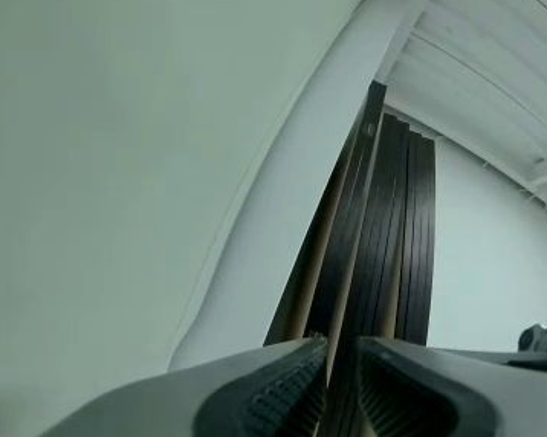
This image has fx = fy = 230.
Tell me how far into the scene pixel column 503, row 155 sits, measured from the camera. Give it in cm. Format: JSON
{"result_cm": 153.4}
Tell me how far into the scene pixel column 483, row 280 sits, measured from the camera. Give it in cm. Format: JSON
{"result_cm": 140.4}
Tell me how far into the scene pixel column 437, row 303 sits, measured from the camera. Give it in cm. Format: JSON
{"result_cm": 139.4}
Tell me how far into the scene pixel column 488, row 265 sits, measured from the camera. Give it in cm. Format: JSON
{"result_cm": 143.3}
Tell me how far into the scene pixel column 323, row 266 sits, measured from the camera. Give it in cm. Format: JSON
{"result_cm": 59.7}
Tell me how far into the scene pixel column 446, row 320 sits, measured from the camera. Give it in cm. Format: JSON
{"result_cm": 135.4}
